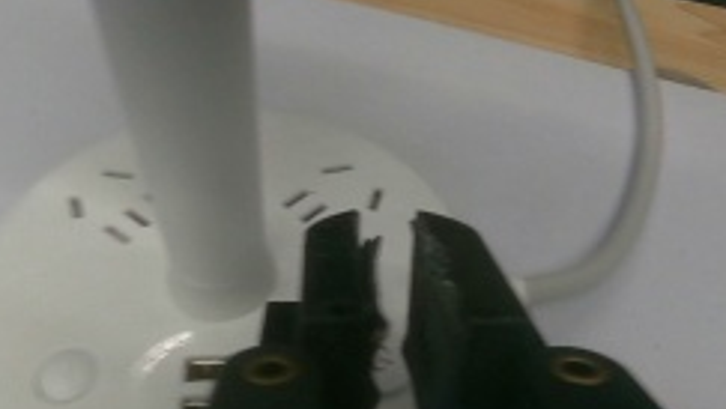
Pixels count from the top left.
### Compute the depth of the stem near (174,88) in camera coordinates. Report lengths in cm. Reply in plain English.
The distance between the lens and the stem near (174,88) is 9.3 centimeters.

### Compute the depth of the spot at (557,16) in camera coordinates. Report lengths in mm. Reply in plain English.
The spot at (557,16) lies at roughly 315 millimeters from the camera.

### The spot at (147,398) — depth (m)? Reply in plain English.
The spot at (147,398) sits 0.123 meters from the camera.

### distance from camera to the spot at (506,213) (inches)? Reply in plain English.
The camera sees the spot at (506,213) at a depth of 8.0 inches.

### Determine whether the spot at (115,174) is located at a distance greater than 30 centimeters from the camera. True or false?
false

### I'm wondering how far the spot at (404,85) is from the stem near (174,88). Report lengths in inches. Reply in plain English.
As the crow flies, the stem near (174,88) to the spot at (404,85) is 6.1 inches.

